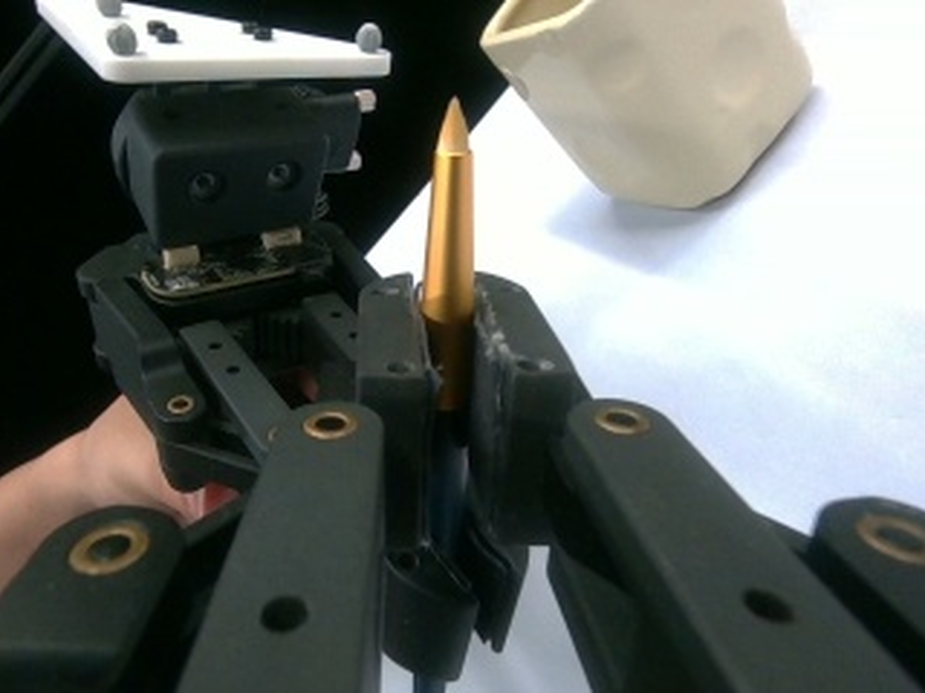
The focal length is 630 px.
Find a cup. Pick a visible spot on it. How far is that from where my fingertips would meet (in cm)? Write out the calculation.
Where the fingertips would meet: at (441, 382), depth ≈ 11.2 cm
Cup: at (648, 88), depth ≈ 23.0 cm
Forward = object depth - fingertip depth = 23.0 - 11.2 = 11.8 cm
Right of the fingertips ≈ 8.6 cm
Down from the fingertips ≈ -10.2 cm
Total distance = sqrt(forward^2 + right^2 + down^2) = sqrt(11.8^2 + 8.6^2 + (-10.2)^2) = 17.8 cm
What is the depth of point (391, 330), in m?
0.095
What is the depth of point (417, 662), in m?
0.102
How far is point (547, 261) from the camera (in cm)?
33.1
